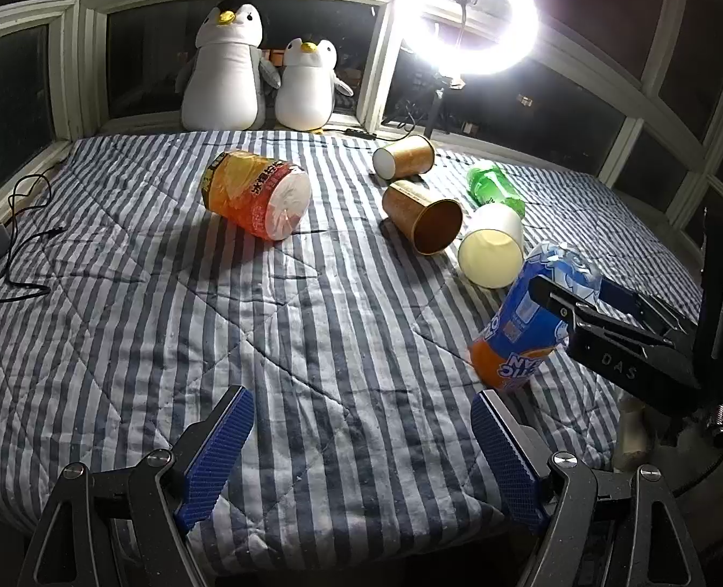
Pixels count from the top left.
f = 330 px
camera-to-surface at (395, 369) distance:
26.6 centimeters
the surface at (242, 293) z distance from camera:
29.1 centimeters
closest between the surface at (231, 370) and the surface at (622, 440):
the surface at (622, 440)
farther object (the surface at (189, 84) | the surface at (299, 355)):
the surface at (189, 84)
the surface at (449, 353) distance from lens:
28.9 centimeters
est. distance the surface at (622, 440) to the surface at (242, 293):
33.4 centimeters
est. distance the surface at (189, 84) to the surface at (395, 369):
65.1 centimeters
